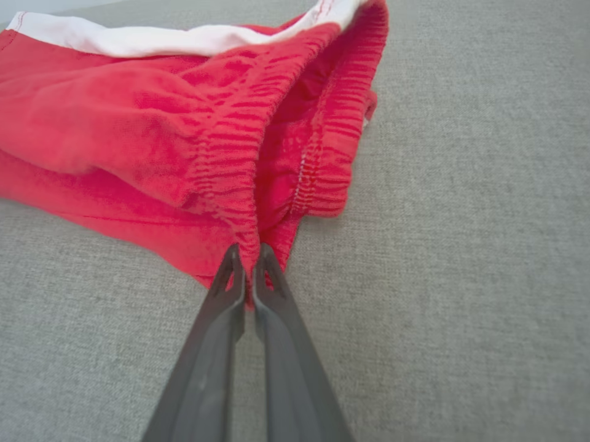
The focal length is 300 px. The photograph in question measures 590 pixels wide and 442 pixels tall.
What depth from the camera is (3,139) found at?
0.121 meters

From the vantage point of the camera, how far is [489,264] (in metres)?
0.112

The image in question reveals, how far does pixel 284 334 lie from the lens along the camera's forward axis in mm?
67

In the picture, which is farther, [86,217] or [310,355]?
[86,217]

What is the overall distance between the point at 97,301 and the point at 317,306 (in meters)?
0.086

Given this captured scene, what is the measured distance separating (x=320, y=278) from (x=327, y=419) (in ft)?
0.199

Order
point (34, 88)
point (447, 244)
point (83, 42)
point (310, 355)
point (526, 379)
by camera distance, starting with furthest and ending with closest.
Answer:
point (83, 42)
point (34, 88)
point (447, 244)
point (526, 379)
point (310, 355)

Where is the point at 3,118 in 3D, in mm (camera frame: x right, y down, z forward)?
(-144, -52, 129)

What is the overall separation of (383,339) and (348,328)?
0.012 m

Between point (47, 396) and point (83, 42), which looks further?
point (83, 42)

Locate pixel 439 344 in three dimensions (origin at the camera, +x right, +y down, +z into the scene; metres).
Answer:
(0.046, 0.039, 0.101)

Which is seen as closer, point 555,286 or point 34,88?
point 555,286

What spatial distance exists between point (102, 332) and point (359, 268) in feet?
0.326

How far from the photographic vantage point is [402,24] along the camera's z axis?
0.194m

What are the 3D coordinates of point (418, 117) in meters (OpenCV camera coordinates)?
(0.057, -0.048, 0.147)

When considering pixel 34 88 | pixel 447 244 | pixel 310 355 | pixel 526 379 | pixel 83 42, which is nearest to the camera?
pixel 310 355

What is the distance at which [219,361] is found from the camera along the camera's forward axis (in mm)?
61

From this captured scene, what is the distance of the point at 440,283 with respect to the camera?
109 mm

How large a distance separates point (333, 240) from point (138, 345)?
0.268 ft

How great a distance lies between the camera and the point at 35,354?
0.103 m

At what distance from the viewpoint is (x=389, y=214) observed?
0.122 metres

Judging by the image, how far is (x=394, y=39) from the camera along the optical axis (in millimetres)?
185

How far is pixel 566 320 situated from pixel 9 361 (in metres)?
0.199
